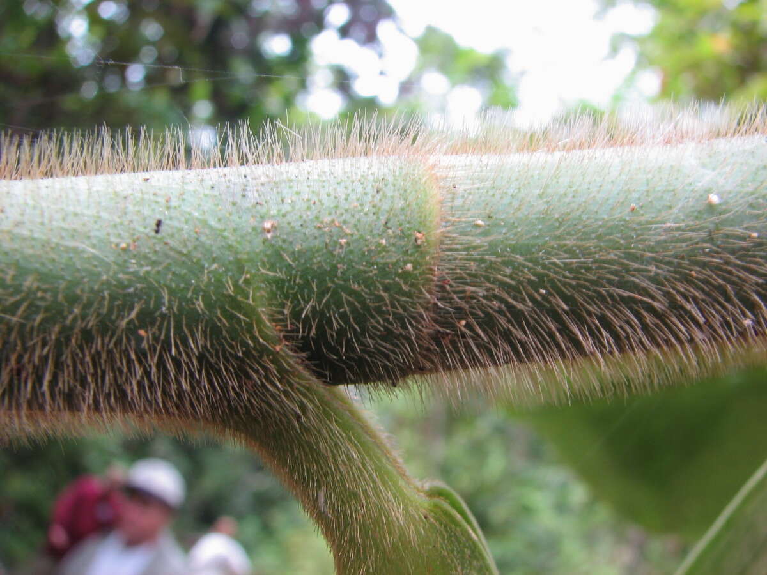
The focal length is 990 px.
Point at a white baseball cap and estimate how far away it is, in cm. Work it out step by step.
Location: (157, 480)
Edges: (130, 466), (185, 494)
Apparent span = sqrt((185 - 130)^2 + (494 - 466)^2) = 62 px
True span ≈ 22.0 cm
Distance = focal length * true span / apparent span = 990 * 22.0 / 62 = 351.3 cm
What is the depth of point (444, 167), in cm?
167.8
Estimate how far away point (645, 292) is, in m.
1.68
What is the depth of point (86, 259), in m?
1.62
